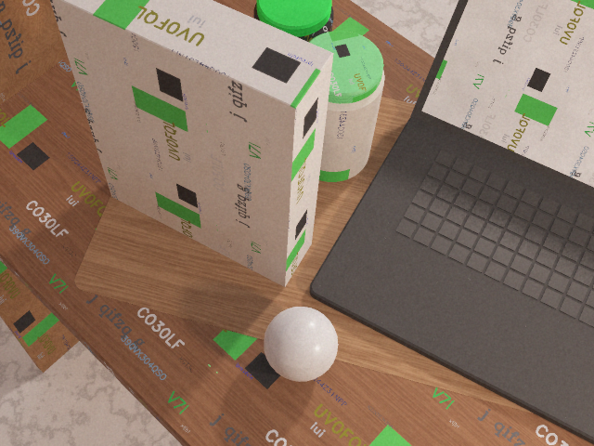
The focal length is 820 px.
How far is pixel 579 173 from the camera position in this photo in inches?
33.42

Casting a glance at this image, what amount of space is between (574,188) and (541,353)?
18.8cm

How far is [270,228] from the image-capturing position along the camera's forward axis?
0.71m

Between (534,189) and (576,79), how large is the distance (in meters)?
0.12

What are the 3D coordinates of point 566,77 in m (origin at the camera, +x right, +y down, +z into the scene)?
(0.264, -0.142, 0.820)

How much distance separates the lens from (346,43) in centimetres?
76.3

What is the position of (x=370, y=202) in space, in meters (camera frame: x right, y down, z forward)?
(0.075, -0.021, 0.840)

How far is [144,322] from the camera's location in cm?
78.1

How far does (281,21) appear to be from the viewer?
796 millimetres

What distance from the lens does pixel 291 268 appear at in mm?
791

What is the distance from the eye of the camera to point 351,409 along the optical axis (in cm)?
75.0

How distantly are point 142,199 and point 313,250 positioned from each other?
177mm

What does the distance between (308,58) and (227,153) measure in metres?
0.12

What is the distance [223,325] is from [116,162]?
18.5 cm

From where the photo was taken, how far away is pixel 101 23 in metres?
0.59

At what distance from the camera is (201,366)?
0.76m

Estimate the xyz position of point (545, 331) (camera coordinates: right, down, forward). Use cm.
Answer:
(23.1, 10.1, 78.0)

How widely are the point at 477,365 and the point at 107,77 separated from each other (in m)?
0.41
